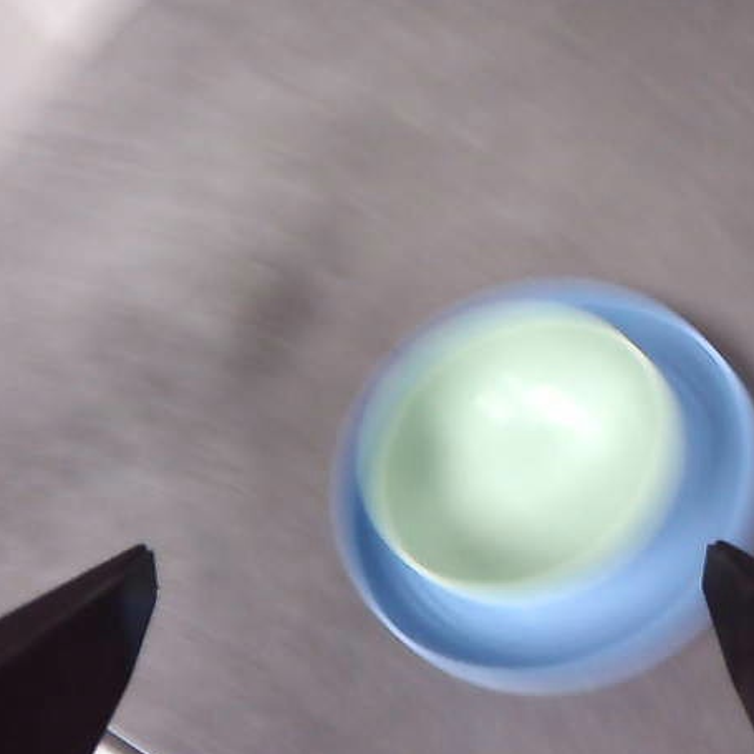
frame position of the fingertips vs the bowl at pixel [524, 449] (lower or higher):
lower
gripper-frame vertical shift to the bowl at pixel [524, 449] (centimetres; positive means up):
-9.6
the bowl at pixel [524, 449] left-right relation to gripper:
right
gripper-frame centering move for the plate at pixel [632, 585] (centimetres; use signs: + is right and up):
+9.1, -13.2
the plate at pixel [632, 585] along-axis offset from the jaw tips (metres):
0.177
